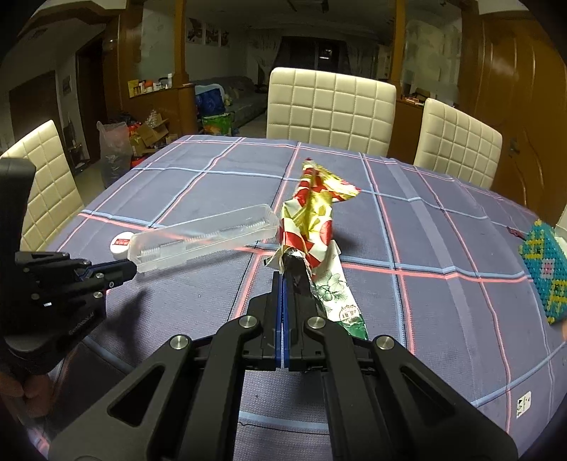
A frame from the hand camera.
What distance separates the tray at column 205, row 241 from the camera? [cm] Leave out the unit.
23.8
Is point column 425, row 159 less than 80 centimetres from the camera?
Yes
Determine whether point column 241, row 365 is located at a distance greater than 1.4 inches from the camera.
Yes
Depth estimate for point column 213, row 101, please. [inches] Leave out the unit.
89.2
